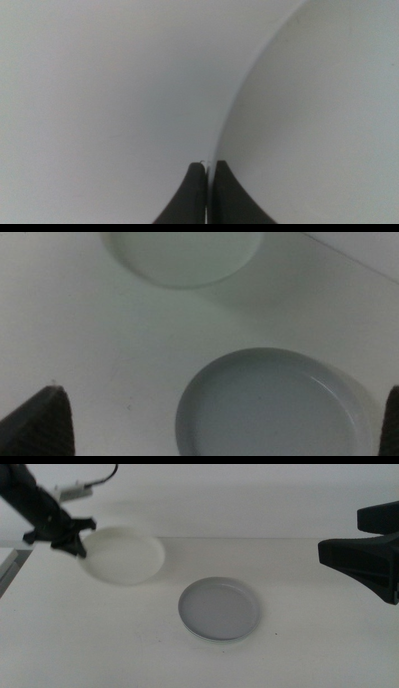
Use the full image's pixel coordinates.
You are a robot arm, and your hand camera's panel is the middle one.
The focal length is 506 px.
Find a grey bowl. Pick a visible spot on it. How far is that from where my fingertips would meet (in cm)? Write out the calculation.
Where the fingertips would meet: pixel (230, 424), depth ≈ 11.9 cm
Grey bowl: pixel (275, 418), depth ≈ 50.7 cm
Ahead = object depth - fingertip depth = 50.7 - 11.9 = 38.8 cm
Right of the fingertips ≈ 6.6 cm
Down from the fingertips ≈ 9.8 cm
Distance = √(ahead² + right² + down²) = √(38.8² + 6.6² + 9.8²) = 40.6 cm
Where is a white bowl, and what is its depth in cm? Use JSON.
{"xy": [184, 240], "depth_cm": 57.8}
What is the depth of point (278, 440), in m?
0.491
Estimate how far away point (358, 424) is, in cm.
49.9
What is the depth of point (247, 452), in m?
0.483
